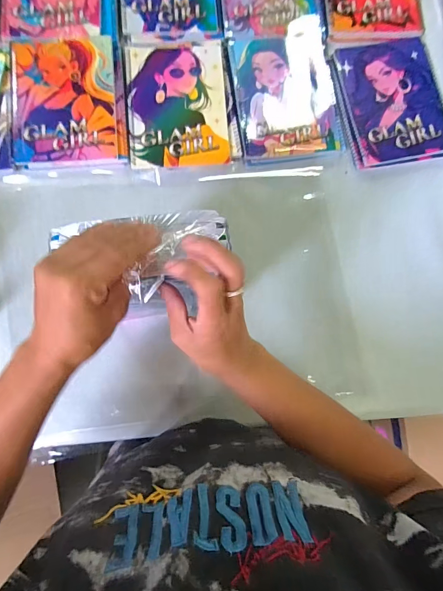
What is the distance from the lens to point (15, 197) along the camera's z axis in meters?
0.50

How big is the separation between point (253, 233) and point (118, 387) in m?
0.30

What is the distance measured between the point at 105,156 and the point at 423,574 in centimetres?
56.8

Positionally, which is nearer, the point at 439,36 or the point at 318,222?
the point at 318,222

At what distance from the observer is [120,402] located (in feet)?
1.53

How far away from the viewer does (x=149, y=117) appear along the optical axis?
0.53m

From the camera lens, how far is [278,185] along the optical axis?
0.53 meters

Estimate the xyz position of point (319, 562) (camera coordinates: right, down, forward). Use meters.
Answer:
(0.055, 0.151, 0.184)

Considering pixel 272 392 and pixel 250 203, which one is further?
pixel 250 203

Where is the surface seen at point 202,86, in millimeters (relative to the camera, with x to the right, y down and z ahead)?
(-30, -317, 548)

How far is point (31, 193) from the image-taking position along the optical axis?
0.50 m

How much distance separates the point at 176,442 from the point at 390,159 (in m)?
0.51

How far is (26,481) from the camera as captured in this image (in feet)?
1.98

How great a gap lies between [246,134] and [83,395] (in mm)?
449

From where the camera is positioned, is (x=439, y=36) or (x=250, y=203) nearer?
(x=250, y=203)

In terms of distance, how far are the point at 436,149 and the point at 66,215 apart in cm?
56.9

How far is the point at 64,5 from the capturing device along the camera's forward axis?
1.822ft

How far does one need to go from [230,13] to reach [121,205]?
0.35 meters

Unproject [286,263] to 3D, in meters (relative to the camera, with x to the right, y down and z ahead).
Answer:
(0.097, -0.045, 0.518)

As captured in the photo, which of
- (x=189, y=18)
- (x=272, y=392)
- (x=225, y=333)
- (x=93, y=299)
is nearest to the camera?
(x=93, y=299)

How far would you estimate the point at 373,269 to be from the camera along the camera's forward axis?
0.52 metres

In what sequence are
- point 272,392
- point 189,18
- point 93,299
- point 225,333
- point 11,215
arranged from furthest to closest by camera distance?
point 189,18 > point 11,215 > point 272,392 > point 225,333 > point 93,299

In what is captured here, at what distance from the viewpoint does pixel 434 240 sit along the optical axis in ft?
1.75
